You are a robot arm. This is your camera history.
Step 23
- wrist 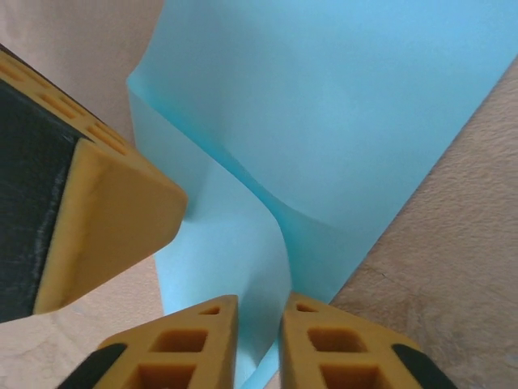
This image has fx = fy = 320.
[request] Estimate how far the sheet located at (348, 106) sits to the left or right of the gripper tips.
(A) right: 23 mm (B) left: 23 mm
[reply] A
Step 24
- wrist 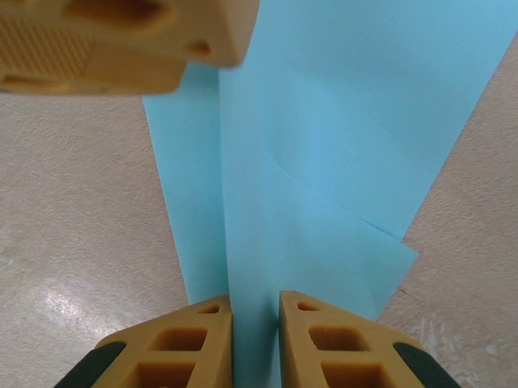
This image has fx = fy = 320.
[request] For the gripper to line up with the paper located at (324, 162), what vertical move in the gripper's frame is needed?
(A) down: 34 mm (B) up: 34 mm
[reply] B
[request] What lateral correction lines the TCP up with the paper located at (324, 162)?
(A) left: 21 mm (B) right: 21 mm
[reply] B
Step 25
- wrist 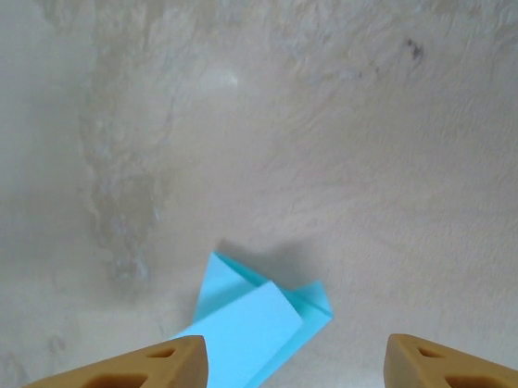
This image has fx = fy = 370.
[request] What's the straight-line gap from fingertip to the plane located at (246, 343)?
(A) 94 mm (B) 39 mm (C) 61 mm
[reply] A
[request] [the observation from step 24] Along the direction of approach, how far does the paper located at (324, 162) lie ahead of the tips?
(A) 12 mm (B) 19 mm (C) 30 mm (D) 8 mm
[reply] C
